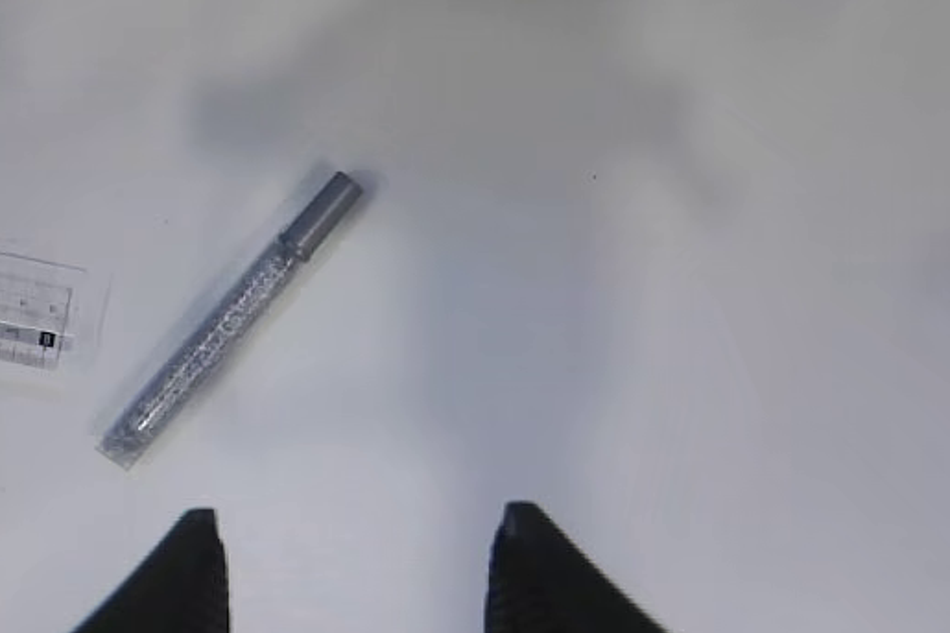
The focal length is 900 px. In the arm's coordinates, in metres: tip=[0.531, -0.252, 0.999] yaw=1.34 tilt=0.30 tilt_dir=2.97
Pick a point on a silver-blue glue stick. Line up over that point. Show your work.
Silver-blue glue stick: at (233, 312)
Spot straight below the gripper: (353, 339)
Gap right in the image ~ -0.042 m
Gap up in the image ~ 0.011 m
Image right, in the arm's axes = (cos(yaw), sin(yaw)) = (cos(1.34), sin(1.34)) = (0.229, 0.973)
Image up, in the arm's axes = (-sin(yaw), cos(yaw)) = (-0.973, 0.229)
Move = gap right * image right + gap up * image up = -0.042 * (0.229, 0.973) + 0.011 * (-0.973, 0.229) = (-0.020, -0.038) m
New position = tip + move = (0.531, -0.252) + (-0.020, -0.038) = (0.511, -0.290) m
Length of the move = sqrt((-0.020)**2 + (-0.038)**2) = 0.043 m
Lined up to begin with (within 0.02 m)? 0.043 >= 0.02, so no
